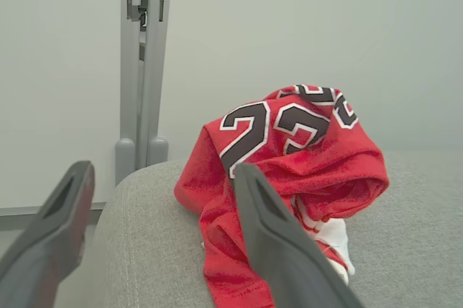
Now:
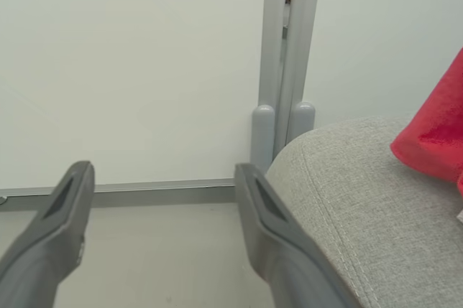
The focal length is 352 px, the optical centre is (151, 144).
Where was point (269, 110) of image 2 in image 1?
[130, 143]
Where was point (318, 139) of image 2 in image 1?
[140, 178]
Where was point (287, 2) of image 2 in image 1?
[140, 54]
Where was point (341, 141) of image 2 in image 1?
[153, 181]
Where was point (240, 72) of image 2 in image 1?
[103, 110]
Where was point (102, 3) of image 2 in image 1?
out of view
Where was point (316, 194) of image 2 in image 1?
[124, 226]
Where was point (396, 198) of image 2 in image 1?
[171, 229]
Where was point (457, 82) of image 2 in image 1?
[202, 149]
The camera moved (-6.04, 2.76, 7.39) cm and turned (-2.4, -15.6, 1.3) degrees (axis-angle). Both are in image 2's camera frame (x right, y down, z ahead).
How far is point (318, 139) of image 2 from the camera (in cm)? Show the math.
Match in image 1: (140, 178)
Lens distortion: small
Without the rotation = (140, 178) rotated by (2.4, 15.6, -1.3) degrees = (238, 163)
Disparity in x = 238 - 318 = -80 px
Pixels from centre = 238 - 151 = 87 px
Depth = (focal length * move right - pixels from centre * move ahead) / disparity = (352 * (-6.04) - 87 * 7.39) / (-80) = (-2126.08 - 642.93) / (-80) = -2769.01 / (-80) = 34.6 cm
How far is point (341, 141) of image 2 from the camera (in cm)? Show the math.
Match in image 1: (153, 181)
Lens distortion: small
Without the rotation = (153, 181) rotated by (2.4, 15.6, -1.3) degrees = (252, 166)
Disparity in x = 252 - 341 = -89 px
Pixels from centre = 252 - 151 = 101 px
Depth = (focal length * move right - pixels from centre * move ahead) / disparity = (352 * (-6.04) - 101 * 7.39) / (-89) = (-2126.08 - 746.39) / (-89) = -2872.47 / (-89) = 32.3 cm
